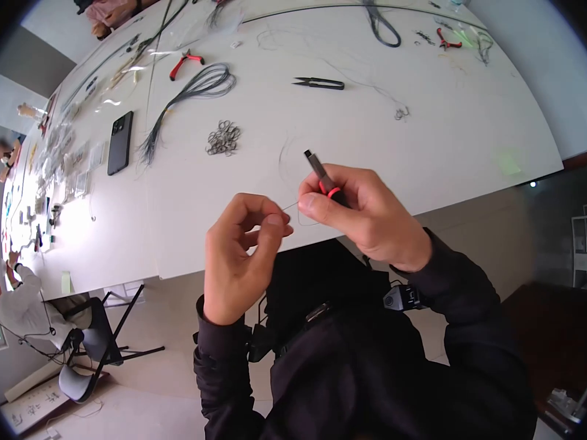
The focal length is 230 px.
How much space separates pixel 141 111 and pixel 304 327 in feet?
2.094

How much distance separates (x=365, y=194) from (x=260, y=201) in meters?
0.096

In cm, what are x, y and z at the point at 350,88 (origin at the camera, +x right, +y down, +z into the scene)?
(10.9, -25.5, 36.9)

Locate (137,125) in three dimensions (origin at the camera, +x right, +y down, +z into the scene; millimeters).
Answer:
(-374, -233, 413)

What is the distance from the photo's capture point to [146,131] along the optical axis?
1.327ft

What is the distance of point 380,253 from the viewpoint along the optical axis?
0.570ft

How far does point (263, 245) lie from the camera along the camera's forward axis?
19.3 cm

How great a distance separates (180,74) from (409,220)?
0.569 m

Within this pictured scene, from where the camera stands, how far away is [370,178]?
0.186 metres

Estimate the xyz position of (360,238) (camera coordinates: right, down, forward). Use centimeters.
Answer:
(5.2, 1.4, 17.0)

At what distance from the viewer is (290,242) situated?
352 millimetres

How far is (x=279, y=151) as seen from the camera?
366 millimetres

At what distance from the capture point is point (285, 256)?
0.505m

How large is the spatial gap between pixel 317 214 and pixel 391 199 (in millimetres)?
66

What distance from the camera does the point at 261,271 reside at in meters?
0.189

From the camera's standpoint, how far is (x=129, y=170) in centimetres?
40.1
